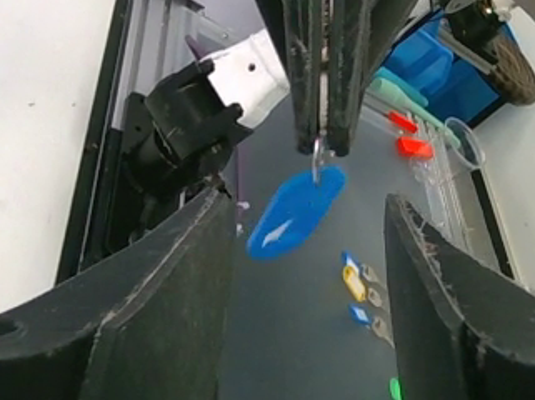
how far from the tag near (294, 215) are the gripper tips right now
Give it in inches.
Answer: 1.2
